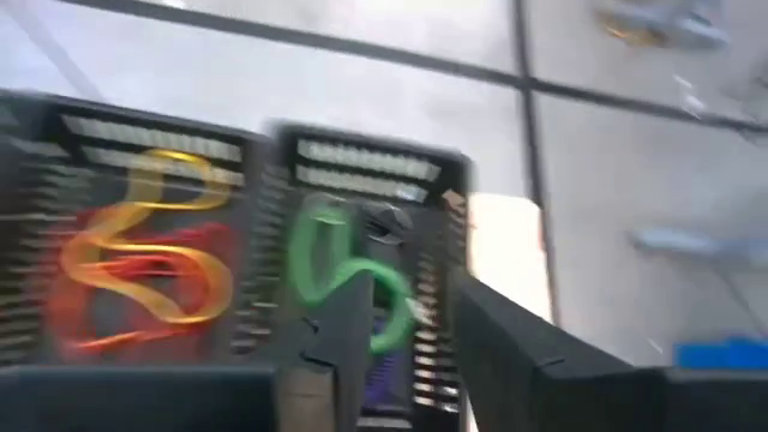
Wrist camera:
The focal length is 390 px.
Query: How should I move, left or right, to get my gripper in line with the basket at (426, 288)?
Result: right
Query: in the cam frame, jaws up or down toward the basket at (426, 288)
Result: down
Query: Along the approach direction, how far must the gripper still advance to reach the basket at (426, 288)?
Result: 4.0 inches
